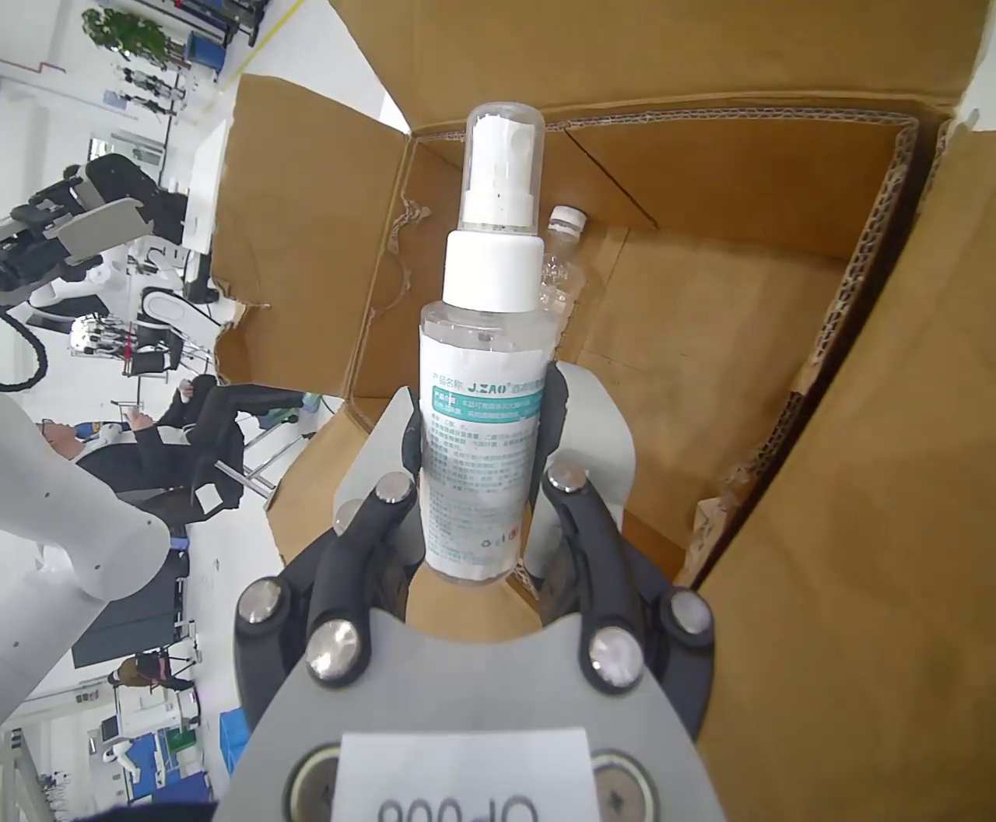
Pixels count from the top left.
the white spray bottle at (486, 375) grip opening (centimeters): 3.9
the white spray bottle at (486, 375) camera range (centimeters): 10.2
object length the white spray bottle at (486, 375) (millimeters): 142
